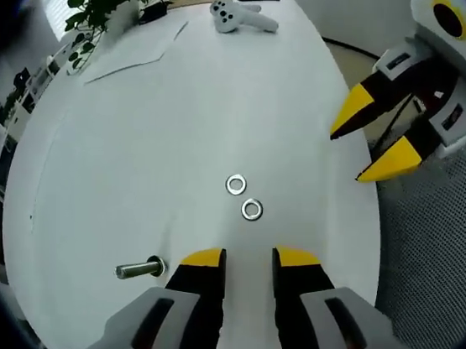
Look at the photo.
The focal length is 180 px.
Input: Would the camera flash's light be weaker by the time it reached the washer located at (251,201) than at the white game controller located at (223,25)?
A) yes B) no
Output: B)
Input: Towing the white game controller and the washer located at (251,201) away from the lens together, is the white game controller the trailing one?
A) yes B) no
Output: B)
